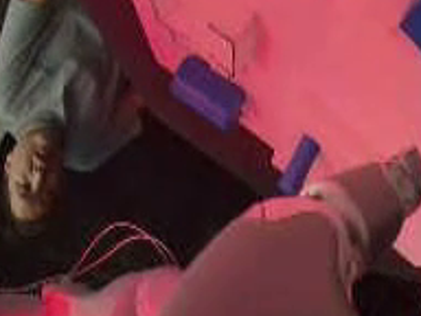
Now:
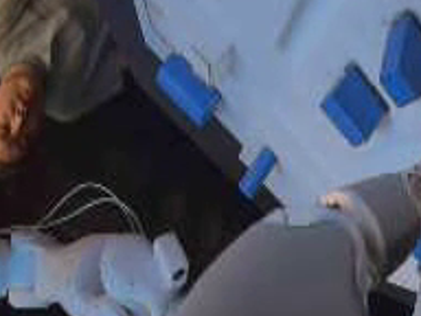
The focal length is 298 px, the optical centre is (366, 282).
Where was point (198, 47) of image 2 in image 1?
[216, 23]
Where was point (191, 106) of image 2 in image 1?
[214, 110]
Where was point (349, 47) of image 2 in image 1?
out of view
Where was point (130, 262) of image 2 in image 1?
[167, 296]
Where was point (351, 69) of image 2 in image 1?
out of view
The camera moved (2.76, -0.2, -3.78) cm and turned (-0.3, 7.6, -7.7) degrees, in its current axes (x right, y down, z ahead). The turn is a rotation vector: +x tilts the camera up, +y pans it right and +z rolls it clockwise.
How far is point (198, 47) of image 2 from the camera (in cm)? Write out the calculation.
Same point in image 1: (216, 23)
Lens distortion: too large to triangulate
Estimated depth ≈ 15.2 cm
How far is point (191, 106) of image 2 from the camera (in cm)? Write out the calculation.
Same point in image 1: (214, 110)
Lens distortion: too large to triangulate
Estimated depth ≈ 23.3 cm
